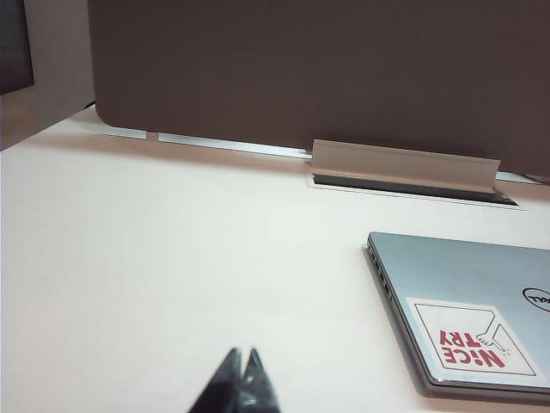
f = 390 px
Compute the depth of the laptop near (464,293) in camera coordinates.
40.0 centimetres

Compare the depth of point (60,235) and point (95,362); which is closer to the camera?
point (95,362)

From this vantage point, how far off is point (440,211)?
64.4 centimetres

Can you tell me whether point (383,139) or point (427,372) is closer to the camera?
point (427,372)

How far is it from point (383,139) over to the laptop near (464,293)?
43.3 centimetres

